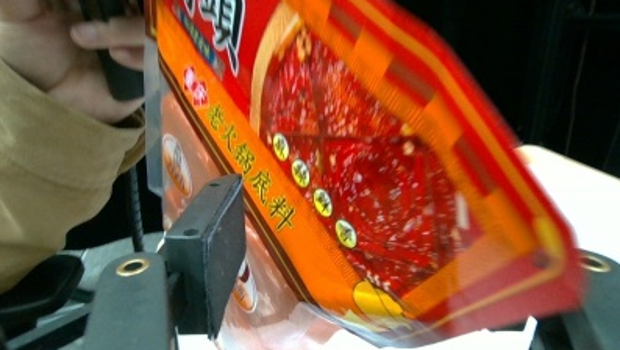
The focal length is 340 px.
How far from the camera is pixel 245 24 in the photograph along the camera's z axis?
0.121 m

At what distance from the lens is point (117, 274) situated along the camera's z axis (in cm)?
6.6

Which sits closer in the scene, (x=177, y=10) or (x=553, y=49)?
(x=177, y=10)

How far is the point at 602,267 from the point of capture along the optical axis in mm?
68

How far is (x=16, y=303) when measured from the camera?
32.2 cm

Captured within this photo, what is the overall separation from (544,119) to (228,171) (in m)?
1.452

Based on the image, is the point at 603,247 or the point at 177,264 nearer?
the point at 177,264

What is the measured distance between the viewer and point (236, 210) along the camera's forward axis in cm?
9.9

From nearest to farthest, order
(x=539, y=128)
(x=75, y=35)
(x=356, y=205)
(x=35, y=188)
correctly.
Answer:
(x=356, y=205), (x=75, y=35), (x=35, y=188), (x=539, y=128)

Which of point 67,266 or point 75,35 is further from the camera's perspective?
point 67,266

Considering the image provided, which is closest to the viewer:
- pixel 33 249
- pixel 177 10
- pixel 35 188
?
pixel 177 10

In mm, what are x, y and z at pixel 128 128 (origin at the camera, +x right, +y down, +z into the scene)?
(-142, -36, 264)

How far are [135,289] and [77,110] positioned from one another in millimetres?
230

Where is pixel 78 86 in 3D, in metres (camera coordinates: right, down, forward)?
(-0.161, -0.062, 0.234)

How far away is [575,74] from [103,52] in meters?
1.438

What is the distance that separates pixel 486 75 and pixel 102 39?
1.348 m

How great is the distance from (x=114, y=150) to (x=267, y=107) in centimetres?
19.6

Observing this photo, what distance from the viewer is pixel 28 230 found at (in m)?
0.284

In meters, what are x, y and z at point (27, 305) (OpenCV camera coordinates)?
(-0.271, 0.125, 0.321)

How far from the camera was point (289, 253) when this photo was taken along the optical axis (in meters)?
0.142

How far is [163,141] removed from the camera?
197mm

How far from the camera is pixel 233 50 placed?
5.14 inches

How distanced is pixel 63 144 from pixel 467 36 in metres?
1.278
